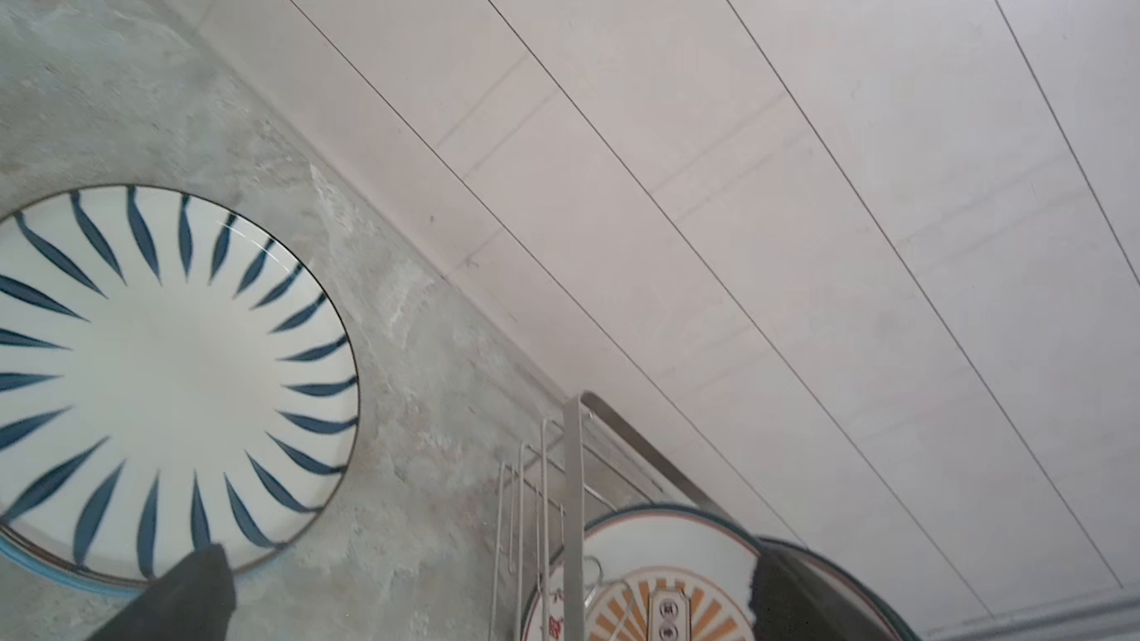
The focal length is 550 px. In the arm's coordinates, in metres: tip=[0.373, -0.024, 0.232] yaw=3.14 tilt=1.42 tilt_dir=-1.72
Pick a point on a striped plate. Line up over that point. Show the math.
Striped plate: at (143, 383)
Where the gripper would land: below the image
Gap right in the image ≈ -0.037 m
Gap up in the image ≈ 0.140 m
Image right, in the arm's axes = (cos(yaw), sin(yaw)) = (cos(3.14), sin(3.14)) = (-1.000, 0.002)
Image up, in the arm's axes = (-sin(yaw), cos(yaw)) = (-0.002, -1.000)
Move = gap right × image right + gap up × image up = -0.037 × (-1.000, 0.002) + 0.140 × (-0.002, -1.000) = (0.037, -0.140) m
Target = tip + move = (0.373, -0.024) + (0.037, -0.140) = (0.410, -0.164) m
Length of the move = √(0.037² + (-0.140)²) = 0.145 m
Lined up already (within 0.02 m)? 0.145 ≥ 0.02, so no
